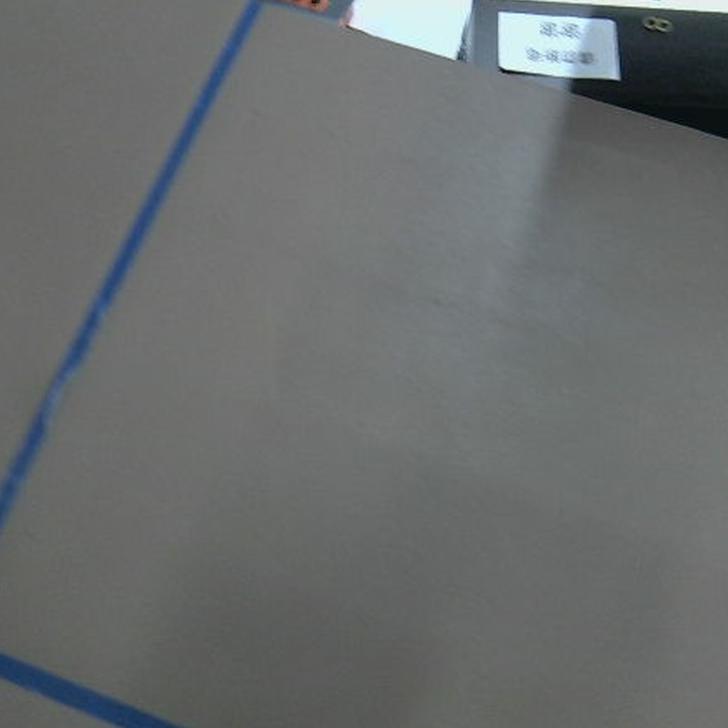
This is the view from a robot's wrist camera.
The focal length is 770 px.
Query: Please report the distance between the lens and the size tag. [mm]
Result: 524 millimeters
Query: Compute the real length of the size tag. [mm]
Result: 78 millimeters
